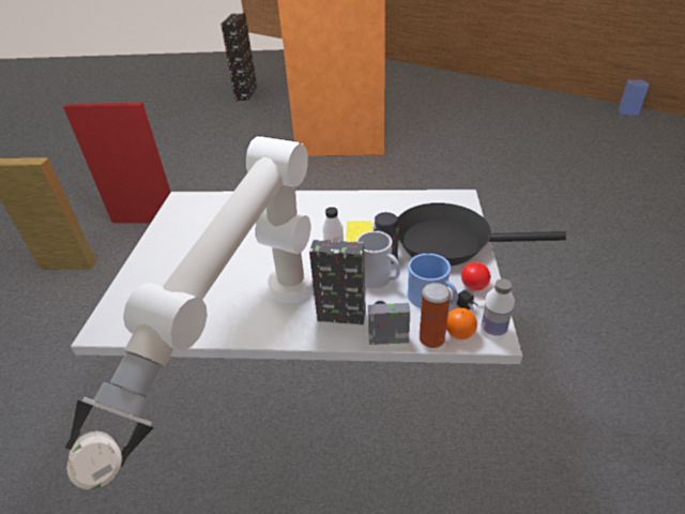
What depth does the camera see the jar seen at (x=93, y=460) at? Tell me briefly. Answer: The jar seen at (x=93, y=460) sits about 60.3 cm away.
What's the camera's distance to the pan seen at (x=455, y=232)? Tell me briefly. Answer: About 126.2 cm from the camera.
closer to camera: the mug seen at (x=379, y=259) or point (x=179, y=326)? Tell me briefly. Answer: Looks like point (x=179, y=326).
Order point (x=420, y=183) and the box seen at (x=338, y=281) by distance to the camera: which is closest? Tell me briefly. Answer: Looks like the box seen at (x=338, y=281).
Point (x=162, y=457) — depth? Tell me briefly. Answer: I'd say 158.7 cm.
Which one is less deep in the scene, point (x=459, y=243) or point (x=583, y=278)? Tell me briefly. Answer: Point (x=459, y=243), it seems.
